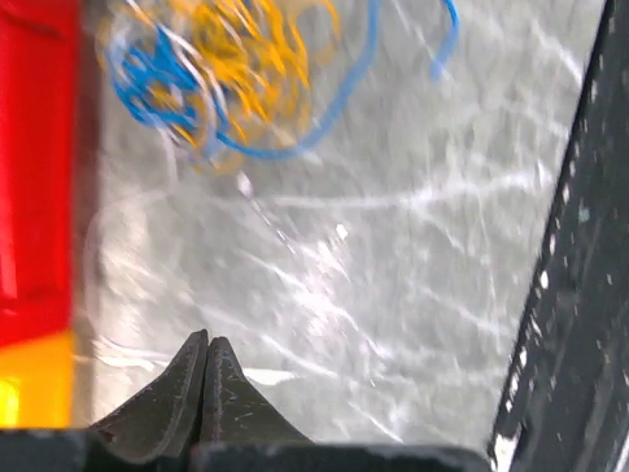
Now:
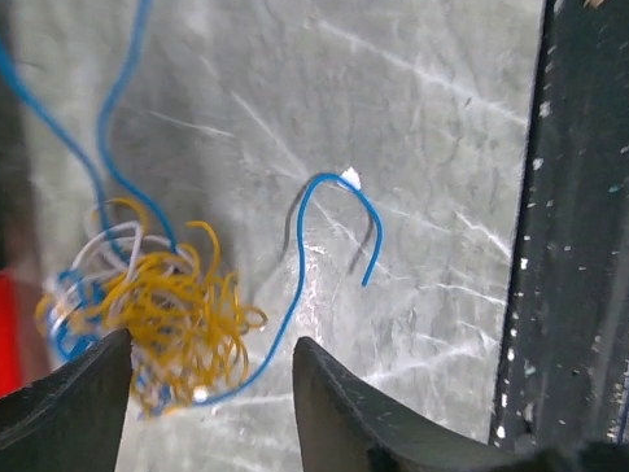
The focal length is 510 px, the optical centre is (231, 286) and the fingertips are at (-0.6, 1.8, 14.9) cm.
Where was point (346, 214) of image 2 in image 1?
[418, 6]
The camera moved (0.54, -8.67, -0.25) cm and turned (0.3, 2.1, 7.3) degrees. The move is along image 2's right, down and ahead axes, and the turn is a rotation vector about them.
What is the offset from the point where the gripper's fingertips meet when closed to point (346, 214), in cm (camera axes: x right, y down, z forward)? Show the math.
Match in image 1: (418, 6)
Lens distortion: small
With the camera's turn undone = (418, 6) rotated by (-0.3, -2.1, -7.3) degrees = (360, -7)
Disparity in y = -7 - 214 = -221 px
Pixels from centre = -7 - 286 = -293 px
Depth = (focal length · move down - pixels from centre · move ahead) / disparity = (510 · (-8.67) - (-293) · (-0.25)) / (-221) = (-4421.7 - 73.25) / (-221) = -4494.95 / (-221) = 20.3 cm
Right of the camera = (x - centre x) · depth / focal length = (346 - 231) · 20.3 / 510 = 4.6 cm
Down from the camera = (y - centre y) · depth / focal length = (214 - 286) · 20.3 / 510 = -2.9 cm
From the fingertips = (right, down, depth) - fingertips = (4.6, -2.9, 20.3) - (-0.6, 1.8, 14.9) = (5.2, -4.7, 5.4) cm
Would closing now pinch that exact spot? no
